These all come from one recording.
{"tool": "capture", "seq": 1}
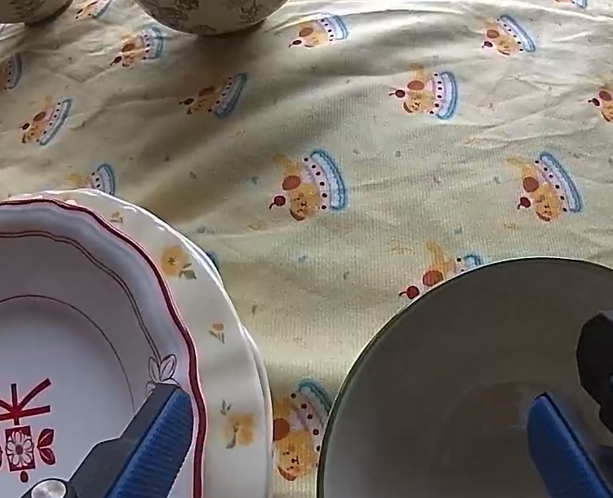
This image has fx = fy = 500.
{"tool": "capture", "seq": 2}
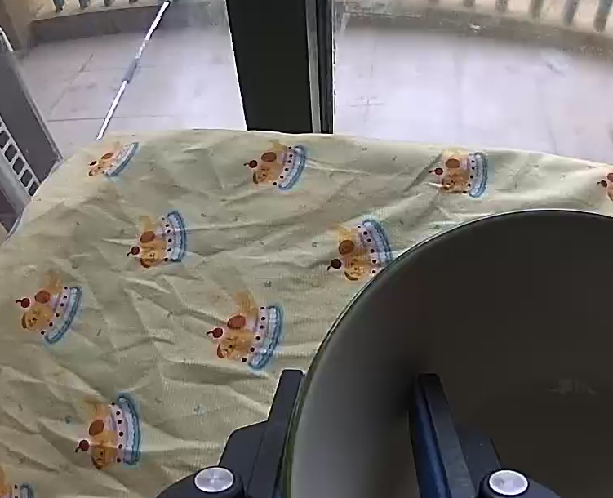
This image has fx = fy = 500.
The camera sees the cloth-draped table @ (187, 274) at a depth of 27.7 centimetres.
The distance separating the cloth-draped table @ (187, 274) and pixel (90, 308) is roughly 6.0 centimetres.
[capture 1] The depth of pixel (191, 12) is 24.3 centimetres.
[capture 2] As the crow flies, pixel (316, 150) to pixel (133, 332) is 16.4 centimetres.
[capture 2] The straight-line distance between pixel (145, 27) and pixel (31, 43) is 63.9 centimetres.
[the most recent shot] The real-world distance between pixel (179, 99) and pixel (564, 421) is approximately 161.7 centimetres.
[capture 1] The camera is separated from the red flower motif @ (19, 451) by 16.9 centimetres.
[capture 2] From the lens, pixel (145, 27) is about 188.3 centimetres away.
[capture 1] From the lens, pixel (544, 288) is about 13.7 centimetres away.
